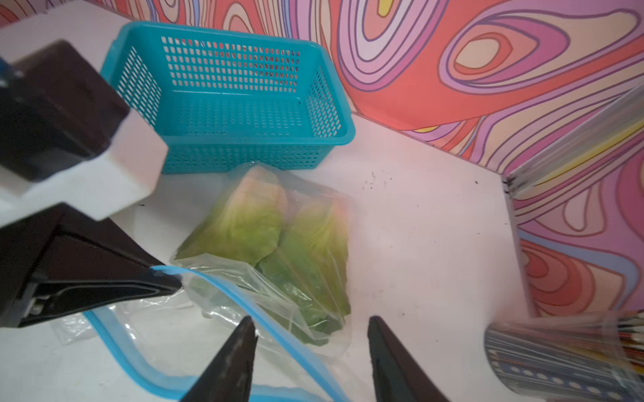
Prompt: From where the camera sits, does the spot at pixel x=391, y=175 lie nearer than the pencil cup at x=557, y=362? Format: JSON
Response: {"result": false}

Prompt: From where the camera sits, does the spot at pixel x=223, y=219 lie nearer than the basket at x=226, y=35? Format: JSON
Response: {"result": true}

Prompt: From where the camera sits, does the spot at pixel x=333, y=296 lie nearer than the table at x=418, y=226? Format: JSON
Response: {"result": true}

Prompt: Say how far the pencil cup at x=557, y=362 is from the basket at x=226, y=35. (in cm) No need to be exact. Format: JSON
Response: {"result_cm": 65}

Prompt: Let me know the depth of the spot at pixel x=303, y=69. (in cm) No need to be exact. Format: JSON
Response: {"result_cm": 49}

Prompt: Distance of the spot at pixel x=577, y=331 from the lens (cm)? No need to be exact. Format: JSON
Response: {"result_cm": 25}

